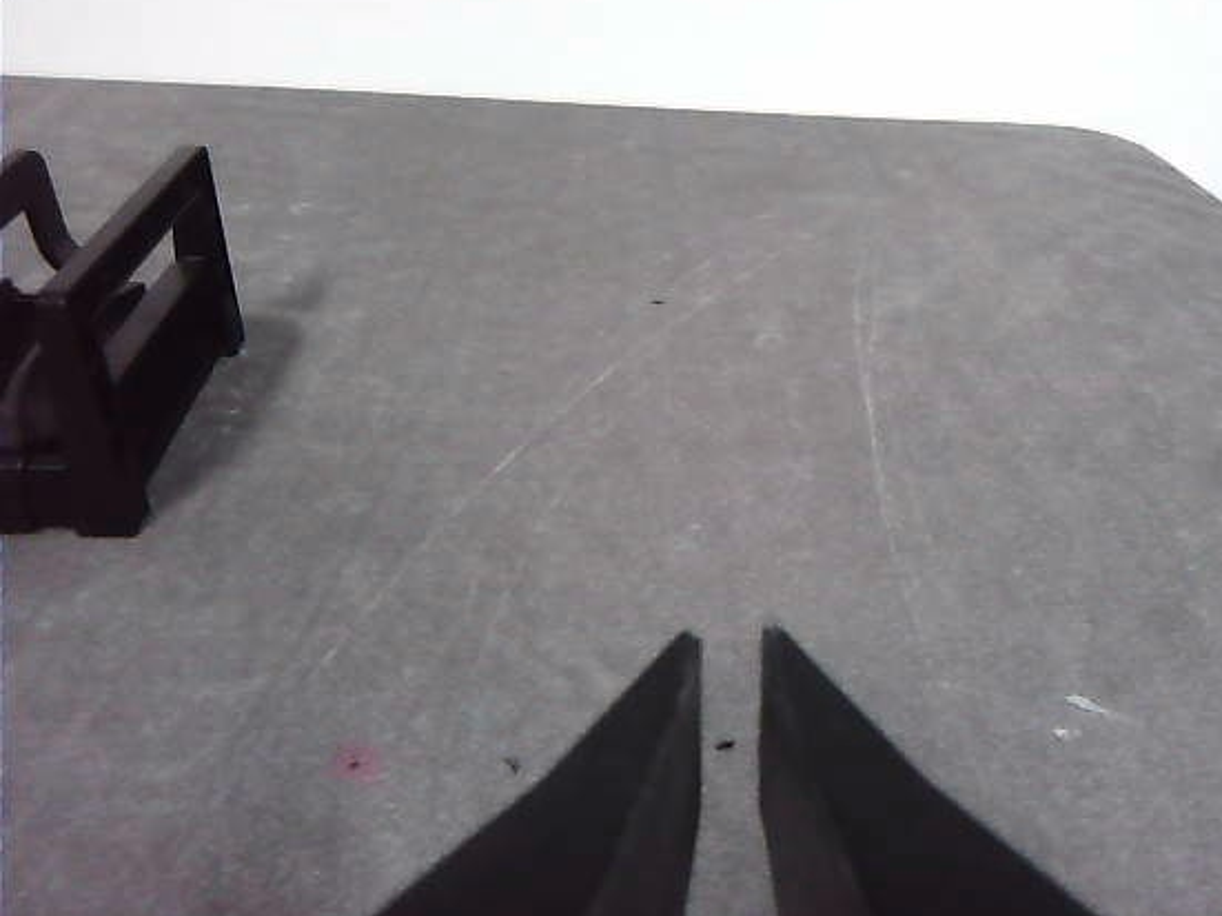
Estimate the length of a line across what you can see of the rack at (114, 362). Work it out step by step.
True span ≈ 9.8 cm
Edges: (123, 205), (123, 535)
Span in pixels = 535 - 205 = 330 px
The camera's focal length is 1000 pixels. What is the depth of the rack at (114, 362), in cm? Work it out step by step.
Distance from the camera = focal length * true span / span in pixels = 1000 * 9.8 / 330 = 29.7 cm
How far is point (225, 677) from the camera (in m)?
0.256
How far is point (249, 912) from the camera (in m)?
0.207
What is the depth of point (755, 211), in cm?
55.6
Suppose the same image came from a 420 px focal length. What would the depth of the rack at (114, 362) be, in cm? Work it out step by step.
Distance from the camera = focal length * true span / span in pixels = 420 * 9.8 / 330 = 12.5 cm
